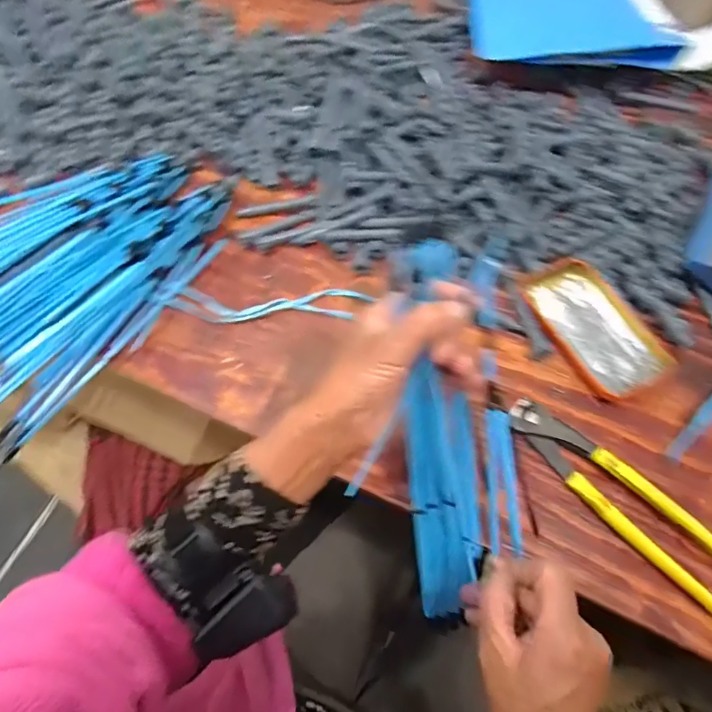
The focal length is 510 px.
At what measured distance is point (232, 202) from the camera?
59.1 cm

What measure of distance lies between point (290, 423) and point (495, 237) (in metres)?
0.325

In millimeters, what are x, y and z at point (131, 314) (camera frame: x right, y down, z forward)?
(-233, -44, 523)

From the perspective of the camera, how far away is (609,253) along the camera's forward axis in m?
0.554

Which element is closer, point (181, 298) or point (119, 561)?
point (119, 561)

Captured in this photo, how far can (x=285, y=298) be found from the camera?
540mm

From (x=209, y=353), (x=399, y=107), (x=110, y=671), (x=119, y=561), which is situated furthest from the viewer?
(x=399, y=107)

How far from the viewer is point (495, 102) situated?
684 millimetres

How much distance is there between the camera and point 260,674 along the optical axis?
0.472 metres

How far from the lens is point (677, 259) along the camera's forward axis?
20.62 inches

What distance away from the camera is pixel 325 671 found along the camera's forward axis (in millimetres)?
566

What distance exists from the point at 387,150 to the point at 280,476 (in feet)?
1.337

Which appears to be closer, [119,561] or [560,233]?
[119,561]

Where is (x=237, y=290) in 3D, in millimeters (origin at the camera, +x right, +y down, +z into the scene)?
(-129, -71, 549)

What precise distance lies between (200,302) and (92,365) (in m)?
0.122

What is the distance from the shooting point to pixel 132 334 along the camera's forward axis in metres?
0.517

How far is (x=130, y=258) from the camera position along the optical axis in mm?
521

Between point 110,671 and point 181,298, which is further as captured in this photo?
point 181,298

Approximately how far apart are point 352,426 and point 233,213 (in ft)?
1.176

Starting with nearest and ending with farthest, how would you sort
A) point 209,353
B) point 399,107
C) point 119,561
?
point 119,561
point 209,353
point 399,107

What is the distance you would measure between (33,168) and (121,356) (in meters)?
0.321

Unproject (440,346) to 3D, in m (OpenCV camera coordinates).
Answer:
(0.054, -0.006, 0.334)

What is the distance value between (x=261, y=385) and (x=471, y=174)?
331 mm
